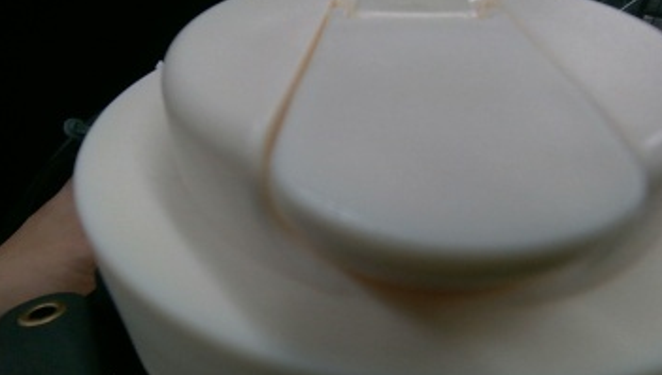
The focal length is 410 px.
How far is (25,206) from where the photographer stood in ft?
0.88

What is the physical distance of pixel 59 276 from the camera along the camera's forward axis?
22.9cm

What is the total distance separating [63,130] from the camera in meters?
0.27

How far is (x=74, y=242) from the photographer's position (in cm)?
23.6

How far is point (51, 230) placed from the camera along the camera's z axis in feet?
0.80
